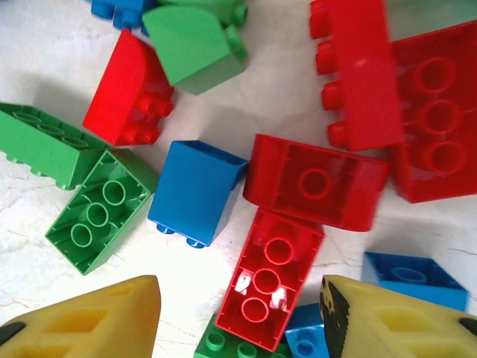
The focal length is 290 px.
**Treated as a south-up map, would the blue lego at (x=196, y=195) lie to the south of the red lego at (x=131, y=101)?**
no

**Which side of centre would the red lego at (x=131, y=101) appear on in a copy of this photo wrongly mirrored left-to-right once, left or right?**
right

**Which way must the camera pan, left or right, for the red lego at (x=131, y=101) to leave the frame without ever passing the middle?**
right

